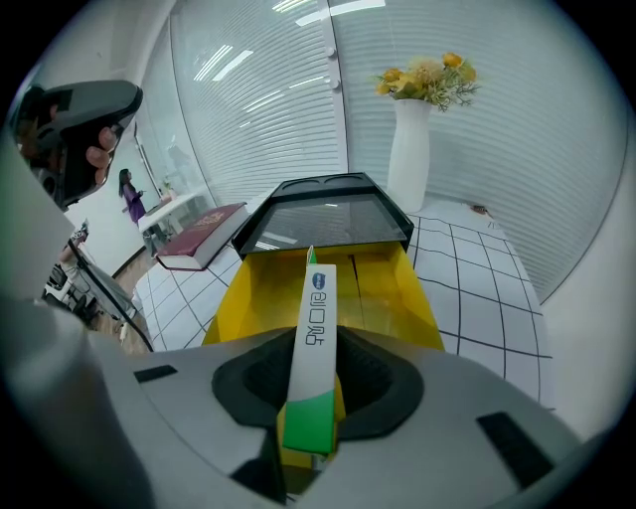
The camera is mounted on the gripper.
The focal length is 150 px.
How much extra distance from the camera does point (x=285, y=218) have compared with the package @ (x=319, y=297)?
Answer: 12.7cm
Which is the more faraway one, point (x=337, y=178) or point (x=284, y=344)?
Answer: Point (x=337, y=178)
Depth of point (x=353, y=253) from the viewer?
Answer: 22.1cm
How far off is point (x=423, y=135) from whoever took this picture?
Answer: 21.4cm
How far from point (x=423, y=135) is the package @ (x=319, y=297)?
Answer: 35.2cm
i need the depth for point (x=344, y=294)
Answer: 17.3cm
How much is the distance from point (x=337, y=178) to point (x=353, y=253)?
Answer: 19.6cm
